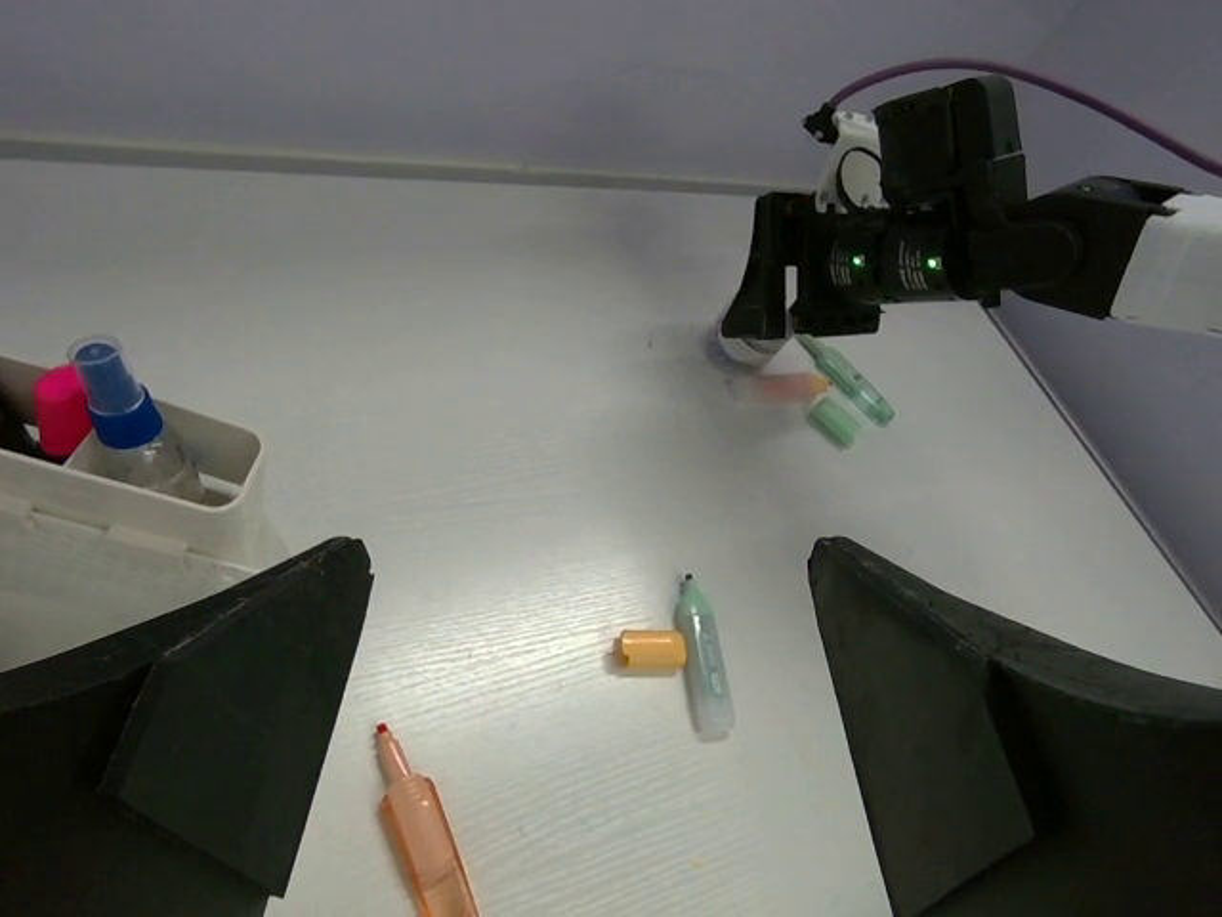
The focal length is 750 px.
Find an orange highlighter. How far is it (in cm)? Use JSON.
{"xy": [424, 839], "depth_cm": 35.8}
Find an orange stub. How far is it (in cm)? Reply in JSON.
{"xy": [652, 652], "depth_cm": 45.3}
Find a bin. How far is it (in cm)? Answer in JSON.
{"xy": [134, 501], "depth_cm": 27.5}
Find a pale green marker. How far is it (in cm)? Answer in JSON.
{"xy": [707, 660], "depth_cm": 46.6}
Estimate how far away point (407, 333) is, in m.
0.531
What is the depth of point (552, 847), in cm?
38.9
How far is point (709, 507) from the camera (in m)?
0.544
